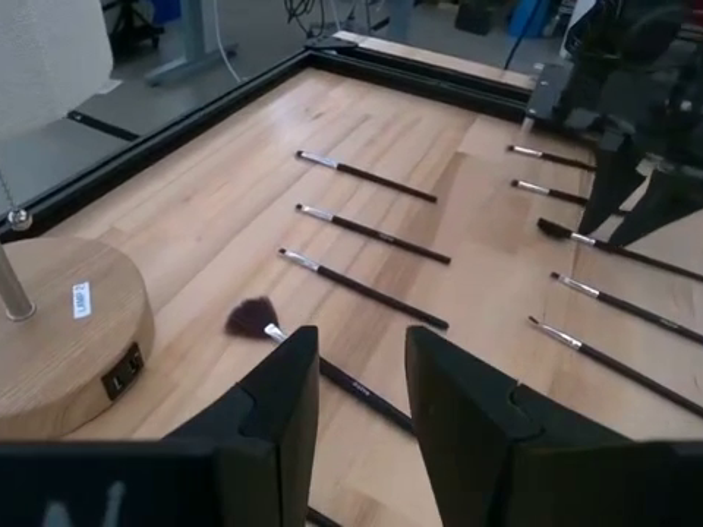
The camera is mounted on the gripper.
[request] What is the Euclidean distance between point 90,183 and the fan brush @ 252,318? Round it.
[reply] approx 20 cm
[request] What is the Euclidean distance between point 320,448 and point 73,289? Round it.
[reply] approx 17 cm
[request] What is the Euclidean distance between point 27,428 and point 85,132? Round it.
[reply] approx 219 cm
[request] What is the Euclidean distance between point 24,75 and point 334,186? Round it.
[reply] approx 32 cm
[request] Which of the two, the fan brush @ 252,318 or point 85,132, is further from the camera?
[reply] Point 85,132 is farther.
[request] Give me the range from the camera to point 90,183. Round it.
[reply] Depth: 39 cm.
